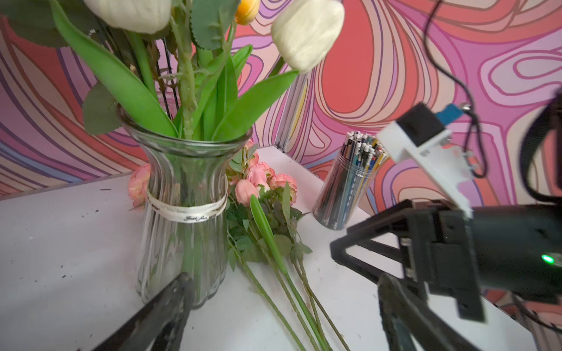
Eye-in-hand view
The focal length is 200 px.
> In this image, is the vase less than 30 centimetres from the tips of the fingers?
Yes.
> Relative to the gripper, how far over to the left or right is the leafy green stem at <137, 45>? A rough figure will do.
Left by 8 centimetres.
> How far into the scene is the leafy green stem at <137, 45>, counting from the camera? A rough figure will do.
Roughly 11 centimetres.
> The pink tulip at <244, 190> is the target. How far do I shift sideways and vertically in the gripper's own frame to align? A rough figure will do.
Left by 6 centimetres; down by 9 centimetres.
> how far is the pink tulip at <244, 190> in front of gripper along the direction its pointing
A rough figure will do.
Roughly 22 centimetres.
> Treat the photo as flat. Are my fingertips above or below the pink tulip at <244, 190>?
Below.
